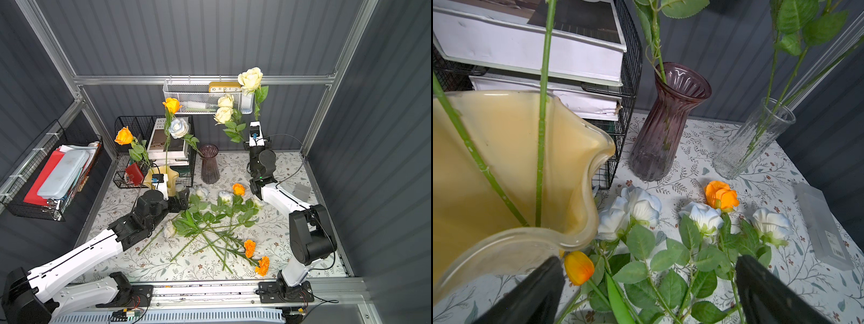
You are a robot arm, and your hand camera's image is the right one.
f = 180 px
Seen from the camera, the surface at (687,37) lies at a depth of 47.1 cm.
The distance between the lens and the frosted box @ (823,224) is 45.8 cm.
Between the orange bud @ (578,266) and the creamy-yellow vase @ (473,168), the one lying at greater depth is the orange bud.
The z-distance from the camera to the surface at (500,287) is 24.6 cm.
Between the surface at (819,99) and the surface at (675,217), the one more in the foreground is the surface at (675,217).
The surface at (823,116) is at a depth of 60.3 cm.
